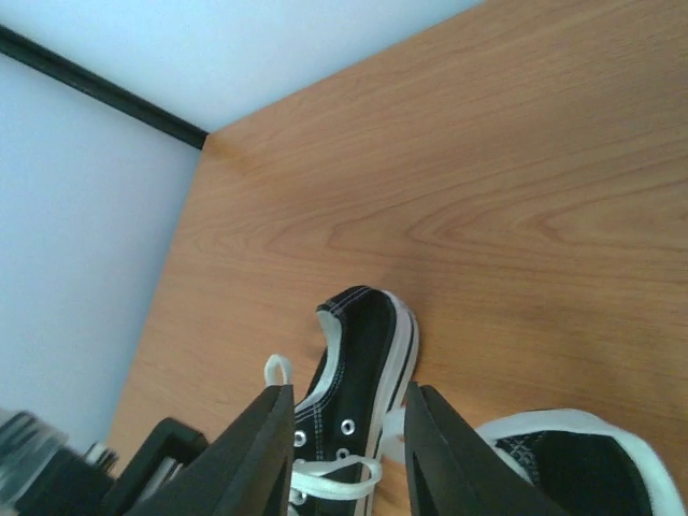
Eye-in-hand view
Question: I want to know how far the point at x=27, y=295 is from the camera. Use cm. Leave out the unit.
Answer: 61.3

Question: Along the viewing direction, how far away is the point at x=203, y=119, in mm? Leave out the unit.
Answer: 730

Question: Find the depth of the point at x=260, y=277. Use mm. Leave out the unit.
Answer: 457

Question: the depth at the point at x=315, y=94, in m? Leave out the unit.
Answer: 0.491

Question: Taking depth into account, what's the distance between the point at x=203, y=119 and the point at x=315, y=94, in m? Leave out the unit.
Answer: 0.322

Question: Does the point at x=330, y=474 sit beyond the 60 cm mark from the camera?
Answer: No

